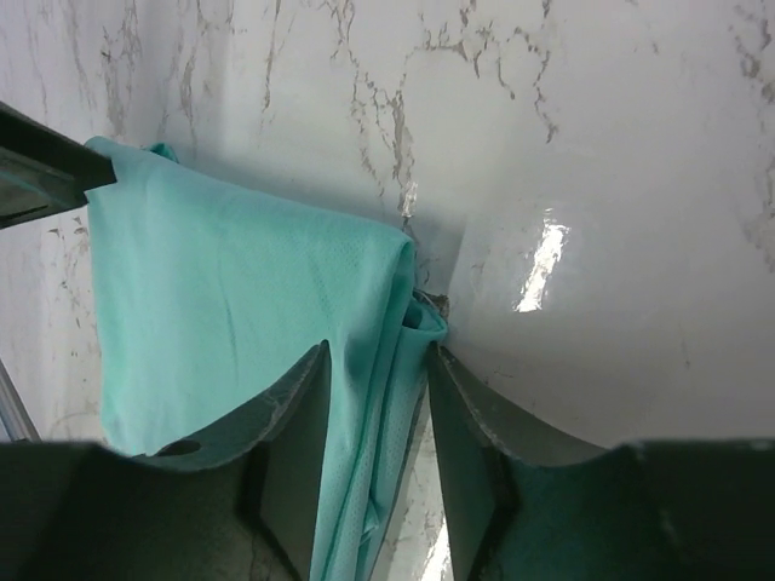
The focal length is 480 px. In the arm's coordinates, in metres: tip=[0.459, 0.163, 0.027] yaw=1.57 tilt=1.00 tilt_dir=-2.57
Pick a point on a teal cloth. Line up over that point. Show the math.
Teal cloth: at (222, 279)
Spot straight below the gripper: (379, 357)
Gap right in the picture ≈ -0.085 m
Gap up in the picture ≈ 0.022 m
Picture right, in the arm's axes = (cos(yaw), sin(yaw)) = (cos(1.57), sin(1.57)) = (0.001, 1.000)
Picture up, in the arm's axes = (-sin(yaw), cos(yaw)) = (-1.000, 0.001)
Move = gap right × picture right + gap up × picture up = -0.085 × (0.001, 1.000) + 0.022 × (-1.000, 0.001) = (-0.022, -0.085) m
Goal = tip + move = (0.459, 0.163) + (-0.022, -0.085) = (0.437, 0.078) m
Length of the move = √((-0.022)² + (-0.085)²) = 0.088 m
Lined up before the move (within 0.02 m)? 0.088 ≥ 0.02, so no
